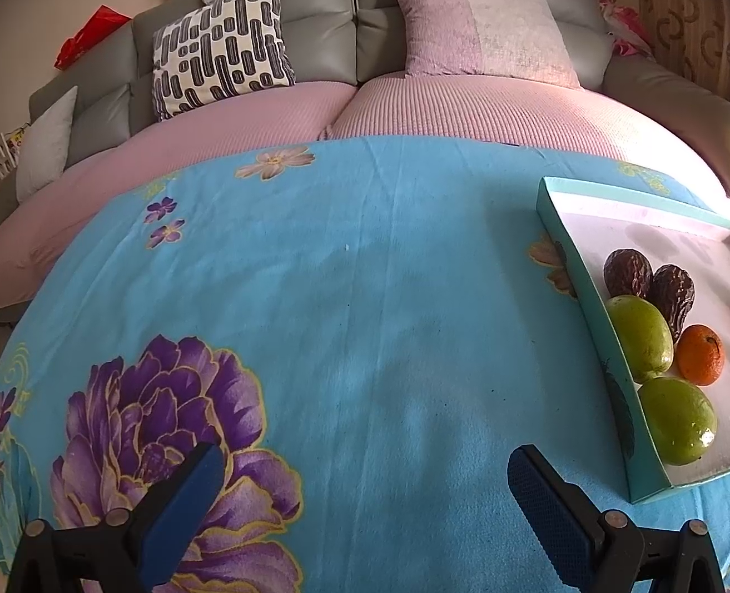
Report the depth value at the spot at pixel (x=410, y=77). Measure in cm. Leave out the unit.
61.9
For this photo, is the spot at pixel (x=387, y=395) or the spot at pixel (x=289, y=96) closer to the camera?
spot at pixel (x=387, y=395)
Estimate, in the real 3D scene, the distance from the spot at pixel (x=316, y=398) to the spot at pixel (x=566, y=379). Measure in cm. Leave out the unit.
12.7
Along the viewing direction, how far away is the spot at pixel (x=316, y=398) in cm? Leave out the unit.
15.7
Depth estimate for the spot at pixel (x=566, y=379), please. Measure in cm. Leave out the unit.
14.8
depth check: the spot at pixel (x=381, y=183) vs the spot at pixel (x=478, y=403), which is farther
spot at pixel (x=381, y=183)
